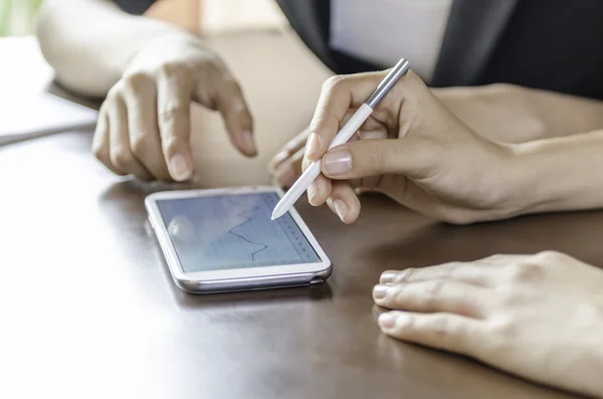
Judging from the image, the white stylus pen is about 10 centimeters long.
